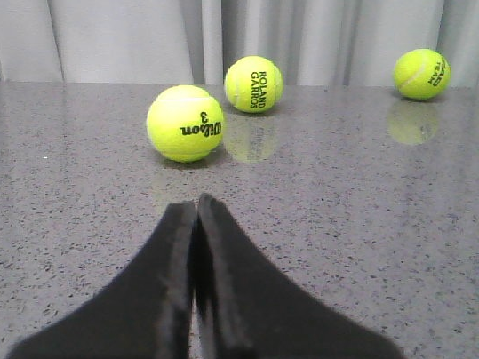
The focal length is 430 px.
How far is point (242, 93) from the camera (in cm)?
49.6
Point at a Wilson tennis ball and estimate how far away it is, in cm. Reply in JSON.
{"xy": [186, 117], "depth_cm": 35.6}
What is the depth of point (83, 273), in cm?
25.1
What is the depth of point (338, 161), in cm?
39.3
